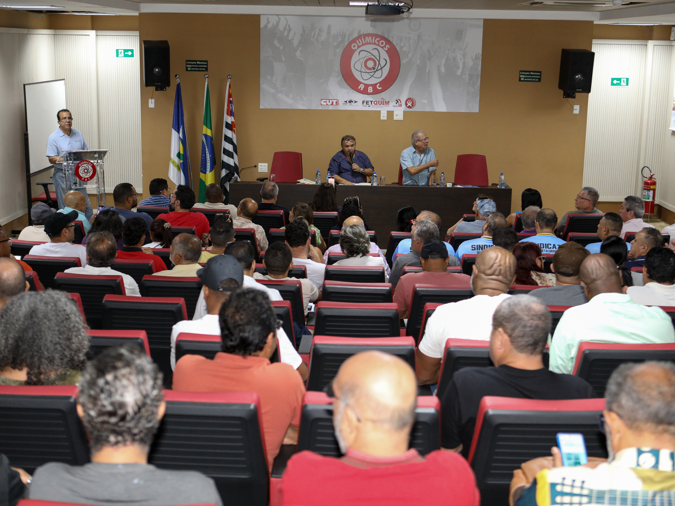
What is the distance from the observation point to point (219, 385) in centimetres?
236

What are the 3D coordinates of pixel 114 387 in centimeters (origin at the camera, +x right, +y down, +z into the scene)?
(-52, 32, 158)

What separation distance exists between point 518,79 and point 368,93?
2.28 metres

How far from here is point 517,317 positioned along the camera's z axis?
2.34 metres

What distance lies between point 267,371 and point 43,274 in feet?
9.11

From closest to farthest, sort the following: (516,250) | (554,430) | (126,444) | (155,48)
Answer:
(126,444) → (554,430) → (516,250) → (155,48)

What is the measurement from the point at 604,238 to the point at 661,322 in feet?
10.1

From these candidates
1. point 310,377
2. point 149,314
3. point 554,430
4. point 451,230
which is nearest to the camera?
point 554,430

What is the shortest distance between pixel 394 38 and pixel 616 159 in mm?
4787

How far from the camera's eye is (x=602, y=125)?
11767 mm

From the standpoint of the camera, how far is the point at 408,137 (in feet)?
33.8

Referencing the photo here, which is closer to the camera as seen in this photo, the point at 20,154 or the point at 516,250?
the point at 516,250

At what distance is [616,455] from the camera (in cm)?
164

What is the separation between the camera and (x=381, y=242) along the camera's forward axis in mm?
9187

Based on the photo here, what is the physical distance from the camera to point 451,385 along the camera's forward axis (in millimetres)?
2345

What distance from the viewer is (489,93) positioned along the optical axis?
1020 centimetres

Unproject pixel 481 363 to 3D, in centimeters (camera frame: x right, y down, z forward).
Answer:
(58, 44, 268)

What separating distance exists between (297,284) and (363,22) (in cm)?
700

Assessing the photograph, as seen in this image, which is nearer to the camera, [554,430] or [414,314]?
[554,430]

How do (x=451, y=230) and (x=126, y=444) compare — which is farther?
(x=451, y=230)

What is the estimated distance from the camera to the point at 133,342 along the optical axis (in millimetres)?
2734

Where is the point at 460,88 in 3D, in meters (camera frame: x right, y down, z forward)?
(1.86, -2.48, 10.16)

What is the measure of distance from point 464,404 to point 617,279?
60.5 inches
